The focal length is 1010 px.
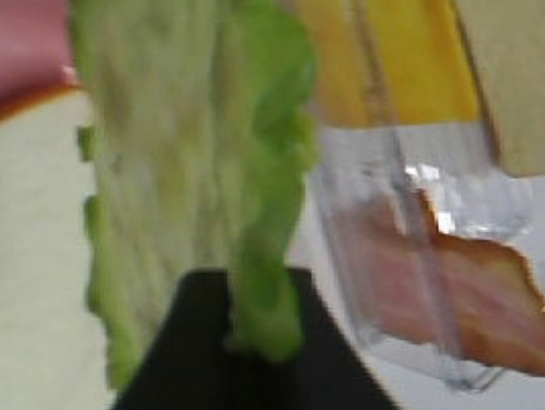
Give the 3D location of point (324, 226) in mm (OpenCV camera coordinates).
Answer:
(19, 8, 381)

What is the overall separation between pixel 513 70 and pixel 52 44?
0.688 ft

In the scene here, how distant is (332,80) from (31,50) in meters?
0.112

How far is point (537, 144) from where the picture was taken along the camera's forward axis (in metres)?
0.422

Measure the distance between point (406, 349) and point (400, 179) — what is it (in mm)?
69

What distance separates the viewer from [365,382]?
9.3 cm

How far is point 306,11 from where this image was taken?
342mm

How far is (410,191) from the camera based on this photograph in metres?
0.337

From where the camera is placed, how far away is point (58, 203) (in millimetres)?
269

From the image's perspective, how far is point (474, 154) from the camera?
43.4 cm

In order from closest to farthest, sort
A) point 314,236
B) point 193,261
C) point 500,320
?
point 193,261
point 500,320
point 314,236

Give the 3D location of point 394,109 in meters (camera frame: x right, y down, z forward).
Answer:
(0.039, -0.031, 0.325)

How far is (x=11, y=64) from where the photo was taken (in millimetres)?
278

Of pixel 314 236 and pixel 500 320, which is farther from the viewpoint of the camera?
pixel 314 236

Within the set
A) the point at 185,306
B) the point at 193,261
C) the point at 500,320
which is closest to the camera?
the point at 185,306

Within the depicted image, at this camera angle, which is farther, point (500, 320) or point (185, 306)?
point (500, 320)

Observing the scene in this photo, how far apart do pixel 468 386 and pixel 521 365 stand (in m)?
0.033

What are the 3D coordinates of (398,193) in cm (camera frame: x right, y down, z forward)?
(4.2, -0.4, 34.2)

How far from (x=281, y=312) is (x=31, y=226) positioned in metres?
0.172

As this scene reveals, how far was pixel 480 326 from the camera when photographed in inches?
13.14

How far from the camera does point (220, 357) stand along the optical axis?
98mm

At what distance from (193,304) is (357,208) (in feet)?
0.855

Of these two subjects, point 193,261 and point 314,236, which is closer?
point 193,261
